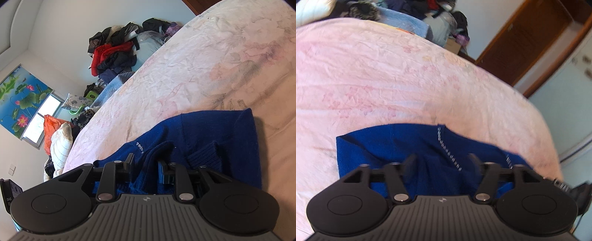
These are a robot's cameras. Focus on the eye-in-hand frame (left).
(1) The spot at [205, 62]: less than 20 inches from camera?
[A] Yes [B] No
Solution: A
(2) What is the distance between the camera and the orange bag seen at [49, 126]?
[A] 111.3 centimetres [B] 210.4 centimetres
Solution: A
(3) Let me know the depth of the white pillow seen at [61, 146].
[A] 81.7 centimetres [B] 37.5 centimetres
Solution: A
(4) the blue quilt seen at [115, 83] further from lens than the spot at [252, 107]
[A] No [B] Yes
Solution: B
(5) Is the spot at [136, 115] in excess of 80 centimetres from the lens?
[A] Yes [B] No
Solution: B
